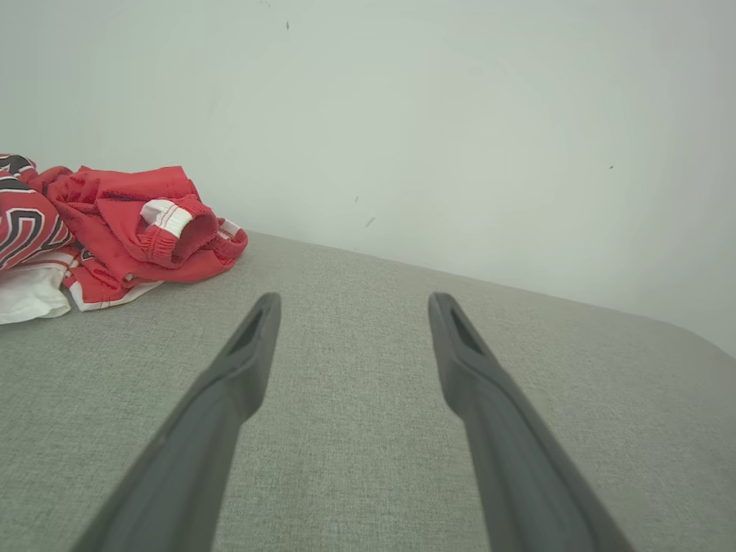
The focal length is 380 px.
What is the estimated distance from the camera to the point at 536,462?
0.204 ft

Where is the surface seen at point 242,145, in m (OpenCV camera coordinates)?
(-0.183, -0.192, 0.546)

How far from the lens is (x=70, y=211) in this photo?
0.920ft

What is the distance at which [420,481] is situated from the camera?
0.233 m

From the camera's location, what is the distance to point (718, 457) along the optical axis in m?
0.341

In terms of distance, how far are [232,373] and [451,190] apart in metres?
0.587

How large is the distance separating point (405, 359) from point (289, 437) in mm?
126

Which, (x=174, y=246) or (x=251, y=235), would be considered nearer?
(x=174, y=246)

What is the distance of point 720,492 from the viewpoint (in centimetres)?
30.2

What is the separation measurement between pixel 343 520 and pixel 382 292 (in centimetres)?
24.2

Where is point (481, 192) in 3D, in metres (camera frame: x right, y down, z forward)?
(0.187, -0.136, 0.627)

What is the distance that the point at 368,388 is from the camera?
0.284 metres

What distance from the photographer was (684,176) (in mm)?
659

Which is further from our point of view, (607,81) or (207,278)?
(607,81)

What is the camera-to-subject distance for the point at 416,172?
59.8 centimetres

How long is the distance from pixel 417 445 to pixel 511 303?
289 millimetres

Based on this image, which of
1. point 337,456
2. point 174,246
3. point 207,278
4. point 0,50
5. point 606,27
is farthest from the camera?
point 606,27

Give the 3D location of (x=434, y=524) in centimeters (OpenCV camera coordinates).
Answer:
(4.0, 14.7, 21.4)

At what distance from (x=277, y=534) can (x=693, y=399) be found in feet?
1.563

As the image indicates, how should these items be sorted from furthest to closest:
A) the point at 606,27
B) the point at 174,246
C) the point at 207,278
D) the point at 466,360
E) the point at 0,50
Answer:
the point at 606,27 → the point at 0,50 → the point at 207,278 → the point at 174,246 → the point at 466,360

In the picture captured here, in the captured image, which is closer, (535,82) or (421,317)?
(421,317)

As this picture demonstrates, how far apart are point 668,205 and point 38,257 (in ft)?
2.965

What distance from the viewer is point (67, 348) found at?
239mm
